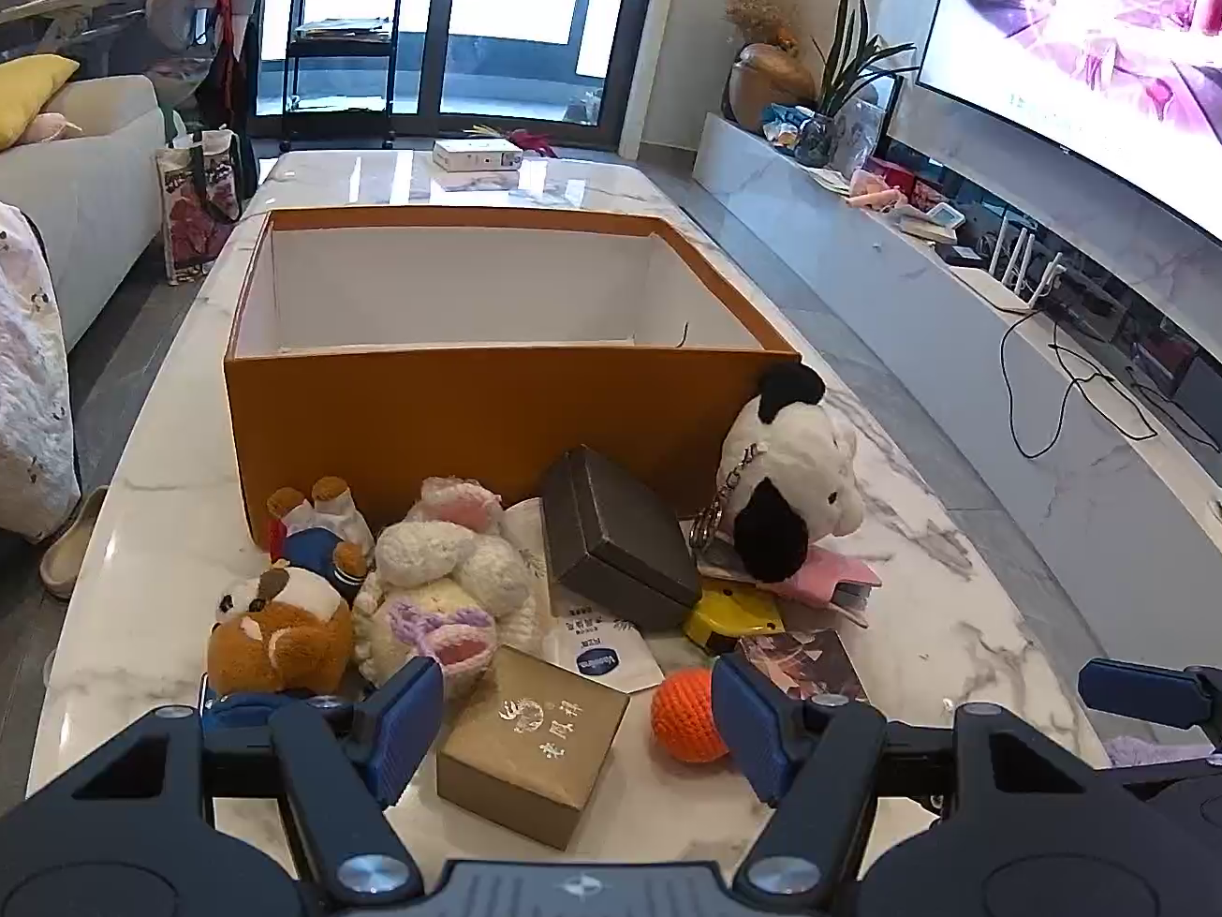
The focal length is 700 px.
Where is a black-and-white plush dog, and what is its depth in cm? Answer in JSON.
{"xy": [791, 468], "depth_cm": 35.2}
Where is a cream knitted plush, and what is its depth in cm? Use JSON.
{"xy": [446, 570], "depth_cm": 29.8}
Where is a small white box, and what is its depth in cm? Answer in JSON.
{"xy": [477, 154], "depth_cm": 89.9}
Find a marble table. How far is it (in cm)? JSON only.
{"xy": [932, 617], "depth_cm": 39.6}
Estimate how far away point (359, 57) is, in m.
2.20
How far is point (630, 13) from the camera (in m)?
2.38
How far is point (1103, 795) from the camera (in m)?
0.06
